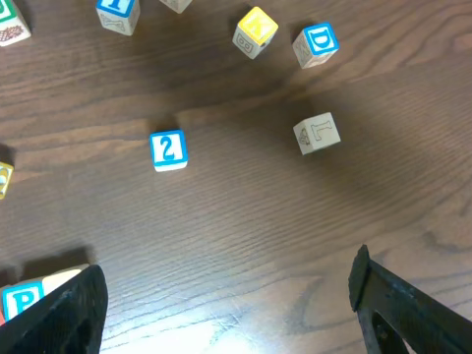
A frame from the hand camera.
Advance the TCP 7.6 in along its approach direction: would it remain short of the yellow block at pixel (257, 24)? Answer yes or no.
yes

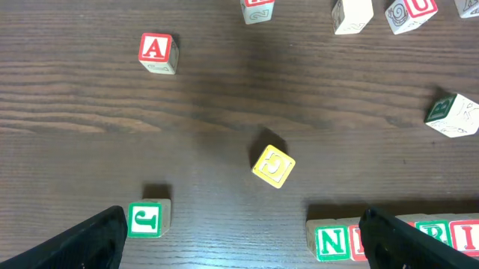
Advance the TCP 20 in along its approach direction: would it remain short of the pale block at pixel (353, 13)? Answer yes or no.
no

